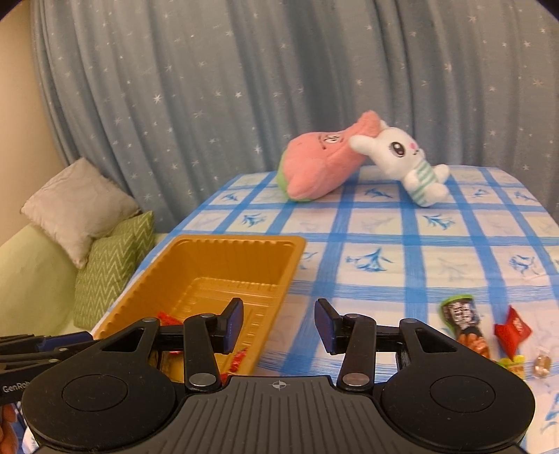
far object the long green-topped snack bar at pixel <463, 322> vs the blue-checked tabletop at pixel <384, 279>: The blue-checked tabletop
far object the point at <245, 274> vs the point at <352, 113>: The point at <352, 113>
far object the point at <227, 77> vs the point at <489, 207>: The point at <227, 77>
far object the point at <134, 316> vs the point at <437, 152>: The point at <437, 152>
